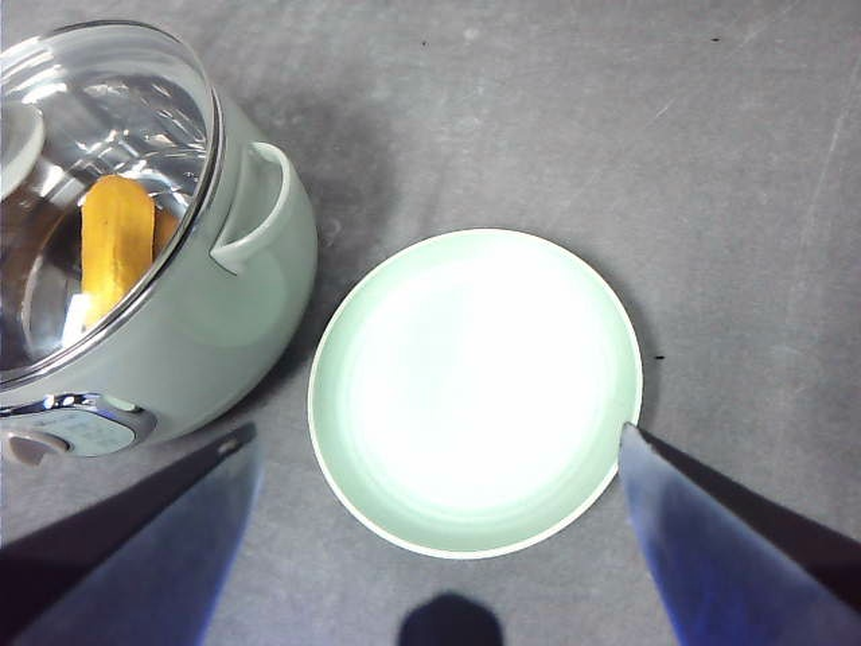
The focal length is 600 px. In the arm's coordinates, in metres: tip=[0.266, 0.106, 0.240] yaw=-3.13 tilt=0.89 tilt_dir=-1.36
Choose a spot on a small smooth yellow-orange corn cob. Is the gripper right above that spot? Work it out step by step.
Small smooth yellow-orange corn cob: pixel (117, 211)
Going straight down, the gripper lands at: (532, 564)
Gap right in the image ≈ -0.255 m
Gap up in the image ≈ 0.214 m
Image right, in the arm's axes = (cos(yaw), sin(yaw)) = (cos(-3.13), sin(-3.13)) = (-1.000, -0.012)
Image up, in the arm's axes = (-sin(yaw), cos(yaw)) = (0.012, -1.000)
Move = gap right * image right + gap up * image up = -0.255 * (-1.000, -0.012) + 0.214 * (0.012, -1.000) = (0.258, -0.211) m
Target = tip + move = (0.266, 0.106) + (0.258, -0.211) = (0.524, -0.105) m
Length of the move = sqrt(0.258^2 + (-0.211)^2) = 0.333 m
Lined up (within 0.02 m)? 0.333 >= 0.02, so no
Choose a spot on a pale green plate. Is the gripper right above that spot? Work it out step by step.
Pale green plate: pixel (476, 376)
Going straight down, the gripper lands at: (532, 564)
Gap right in the image ≈ -0.028 m
Gap up in the image ≈ 0.109 m
Image right, in the arm's axes = (cos(yaw), sin(yaw)) = (cos(-3.13), sin(-3.13)) = (-1.000, -0.012)
Image up, in the arm's axes = (-sin(yaw), cos(yaw)) = (0.012, -1.000)
Move = gap right * image right + gap up * image up = -0.028 * (-1.000, -0.012) + 0.109 * (0.012, -1.000) = (0.029, -0.109) m
Target = tip + move = (0.266, 0.106) + (0.029, -0.109) = (0.295, -0.003) m
Length of the move = sqrt(0.029^2 + (-0.109)^2) = 0.113 m
Lined up (within 0.02 m)? 0.113 >= 0.02, so no
